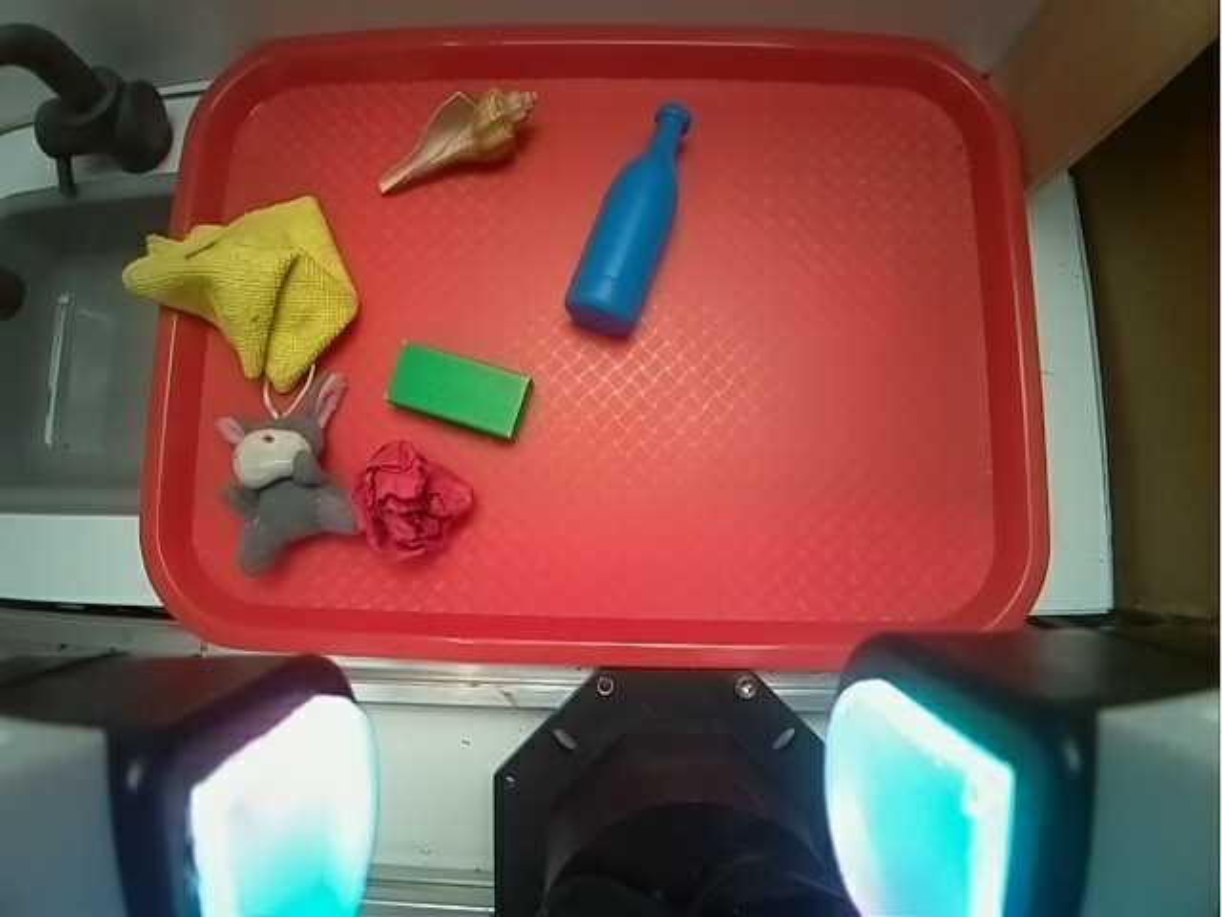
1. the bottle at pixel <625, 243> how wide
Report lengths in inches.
roughly 1.3 in
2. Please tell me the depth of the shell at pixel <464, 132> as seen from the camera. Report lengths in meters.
roughly 0.297 m
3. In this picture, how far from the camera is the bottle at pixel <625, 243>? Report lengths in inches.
roughly 10.9 in
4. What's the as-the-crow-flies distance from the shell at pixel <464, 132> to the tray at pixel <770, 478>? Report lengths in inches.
roughly 8.7 in
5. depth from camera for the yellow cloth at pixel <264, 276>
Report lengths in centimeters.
roughly 27.9 cm
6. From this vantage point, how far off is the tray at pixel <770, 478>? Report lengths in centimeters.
roughly 29.8 cm
